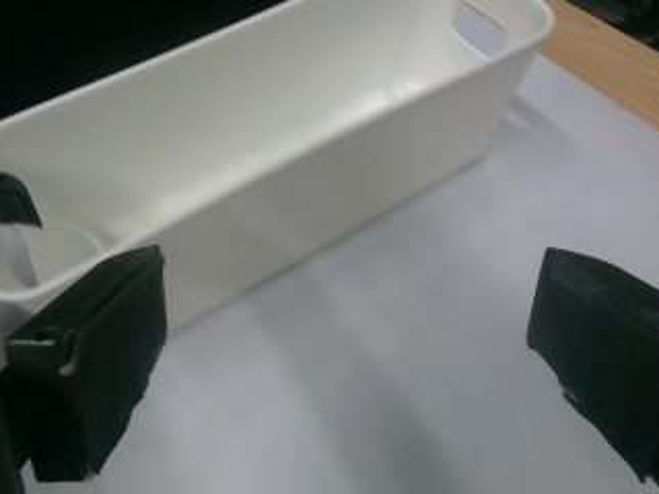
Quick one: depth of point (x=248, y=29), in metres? roughly 0.232 metres
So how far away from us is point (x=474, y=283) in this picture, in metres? roughly 0.255 metres
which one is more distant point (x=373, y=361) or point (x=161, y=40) point (x=161, y=40)
